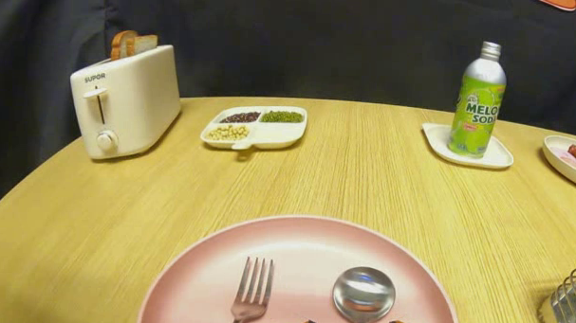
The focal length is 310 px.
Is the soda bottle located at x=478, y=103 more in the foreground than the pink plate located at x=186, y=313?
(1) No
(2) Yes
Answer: 1
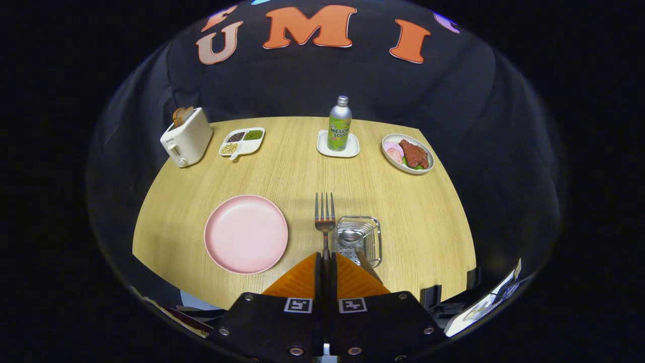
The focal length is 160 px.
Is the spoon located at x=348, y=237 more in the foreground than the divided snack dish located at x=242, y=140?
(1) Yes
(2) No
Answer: 1
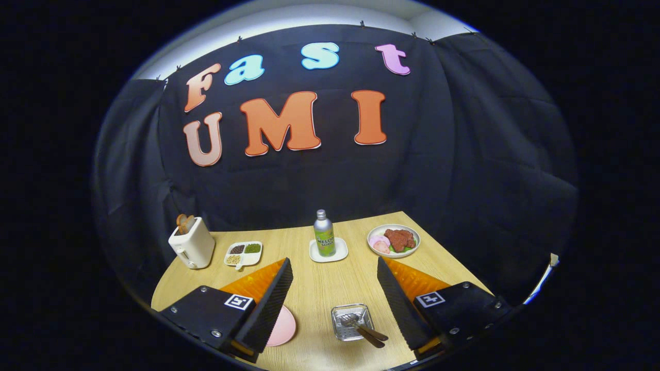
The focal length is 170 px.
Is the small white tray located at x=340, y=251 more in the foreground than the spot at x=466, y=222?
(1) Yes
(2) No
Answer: 1
